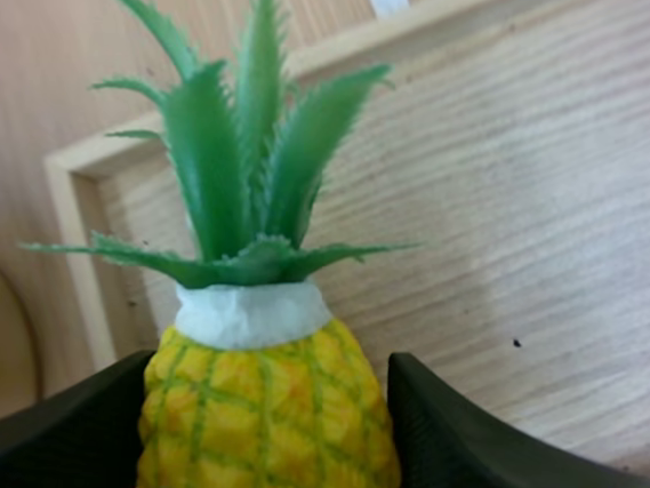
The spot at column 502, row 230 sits 13.8 centimetres from the camera.
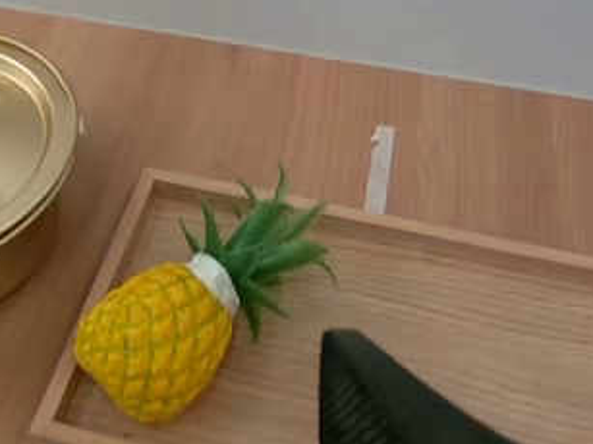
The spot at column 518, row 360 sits 38.2 centimetres from the camera.
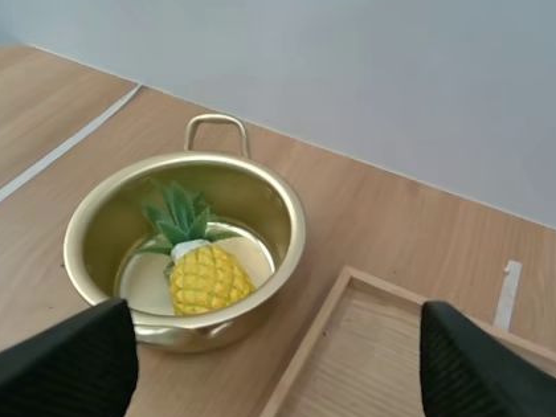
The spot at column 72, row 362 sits 9.6 centimetres from the camera.
